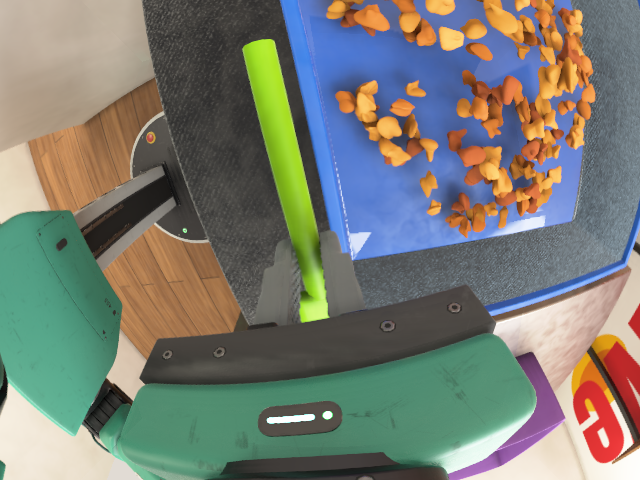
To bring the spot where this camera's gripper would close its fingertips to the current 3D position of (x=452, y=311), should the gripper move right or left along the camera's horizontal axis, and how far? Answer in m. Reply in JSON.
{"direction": "right", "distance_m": 0.045}

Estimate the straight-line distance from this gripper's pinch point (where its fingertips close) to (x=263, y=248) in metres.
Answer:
0.314

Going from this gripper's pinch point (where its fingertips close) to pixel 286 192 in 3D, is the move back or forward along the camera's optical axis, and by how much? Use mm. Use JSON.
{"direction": "back", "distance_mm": 33}

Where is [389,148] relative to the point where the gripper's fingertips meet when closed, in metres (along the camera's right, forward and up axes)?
(0.096, 0.154, 0.124)

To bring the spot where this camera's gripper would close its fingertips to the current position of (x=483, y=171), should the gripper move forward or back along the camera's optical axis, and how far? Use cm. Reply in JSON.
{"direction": "forward", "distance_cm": 10.5}

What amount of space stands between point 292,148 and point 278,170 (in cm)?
1.3

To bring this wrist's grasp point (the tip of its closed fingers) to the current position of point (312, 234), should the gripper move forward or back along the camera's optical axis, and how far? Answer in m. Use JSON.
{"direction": "back", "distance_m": 0.019}

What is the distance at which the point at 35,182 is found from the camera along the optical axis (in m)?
1.137

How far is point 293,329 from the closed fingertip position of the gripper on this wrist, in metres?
0.092

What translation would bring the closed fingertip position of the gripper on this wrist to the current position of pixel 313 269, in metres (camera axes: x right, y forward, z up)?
(0.003, -0.011, -0.012)

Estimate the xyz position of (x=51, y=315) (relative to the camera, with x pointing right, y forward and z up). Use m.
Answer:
(-0.418, 0.245, -0.117)

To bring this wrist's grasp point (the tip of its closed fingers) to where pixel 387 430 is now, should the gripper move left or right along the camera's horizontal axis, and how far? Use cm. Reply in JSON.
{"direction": "right", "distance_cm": 2.0}

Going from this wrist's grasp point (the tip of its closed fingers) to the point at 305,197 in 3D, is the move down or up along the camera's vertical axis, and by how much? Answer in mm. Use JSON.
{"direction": "up", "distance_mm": 28}

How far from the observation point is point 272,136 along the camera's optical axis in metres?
0.118

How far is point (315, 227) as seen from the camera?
14.7cm

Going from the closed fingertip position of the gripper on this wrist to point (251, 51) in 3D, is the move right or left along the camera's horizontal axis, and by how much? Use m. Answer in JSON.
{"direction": "left", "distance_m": 0.025}

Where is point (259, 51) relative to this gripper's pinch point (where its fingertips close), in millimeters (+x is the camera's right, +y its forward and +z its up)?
(-21, -67, 92)

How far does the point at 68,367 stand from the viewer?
24.8cm

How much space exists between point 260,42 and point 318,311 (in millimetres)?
158
